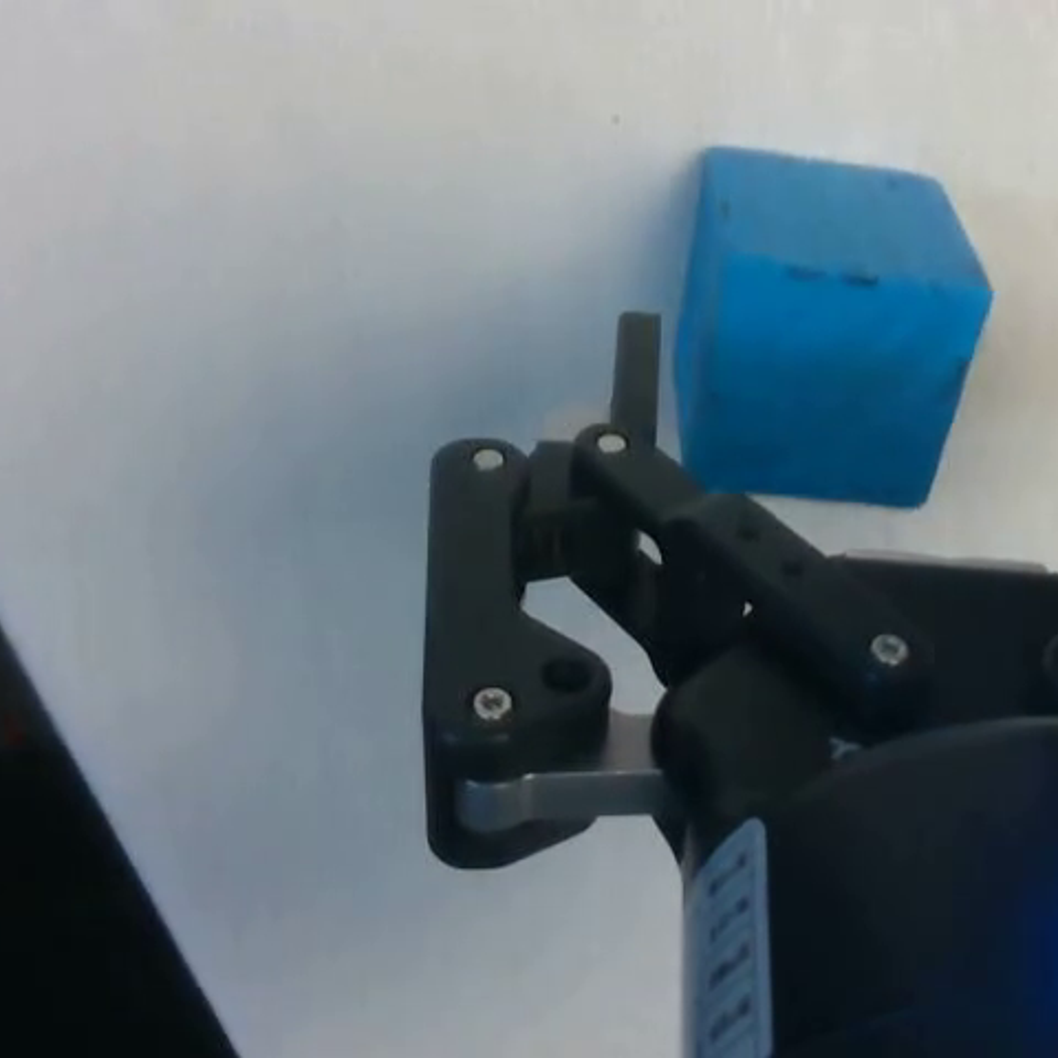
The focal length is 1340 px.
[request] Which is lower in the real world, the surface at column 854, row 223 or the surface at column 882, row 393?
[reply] The one that's lower is the surface at column 854, row 223.
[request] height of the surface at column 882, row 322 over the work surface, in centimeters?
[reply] The surface at column 882, row 322 is 5.0 cm above the work surface.
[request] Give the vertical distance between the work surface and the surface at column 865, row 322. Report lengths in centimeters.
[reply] Measured up from the work surface, the surface at column 865, row 322 is at 5.0 cm.
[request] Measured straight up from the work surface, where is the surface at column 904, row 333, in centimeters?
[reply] Relative to the work surface, the height of the surface at column 904, row 333 is 5.0 cm.
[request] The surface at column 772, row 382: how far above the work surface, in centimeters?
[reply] Relative to the work surface, the height of the surface at column 772, row 382 is 5.0 cm.
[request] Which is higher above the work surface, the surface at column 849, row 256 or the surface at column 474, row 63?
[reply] Of the surface at column 849, row 256 and the surface at column 474, row 63, the surface at column 849, row 256 is higher.
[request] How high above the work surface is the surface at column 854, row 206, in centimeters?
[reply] The surface at column 854, row 206 is 2.2 cm above the work surface.
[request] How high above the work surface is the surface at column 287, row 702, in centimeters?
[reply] Relative to the work surface, the height of the surface at column 287, row 702 is 0.0 cm.
